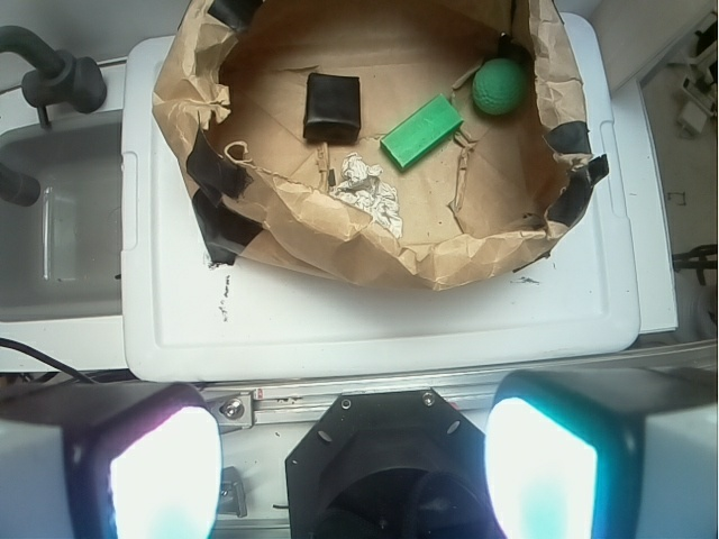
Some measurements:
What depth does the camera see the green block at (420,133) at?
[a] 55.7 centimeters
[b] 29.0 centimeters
[b] 29.0 centimeters
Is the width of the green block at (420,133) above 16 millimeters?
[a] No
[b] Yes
[b] Yes
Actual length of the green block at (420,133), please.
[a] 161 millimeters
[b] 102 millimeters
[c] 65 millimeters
[c] 65 millimeters
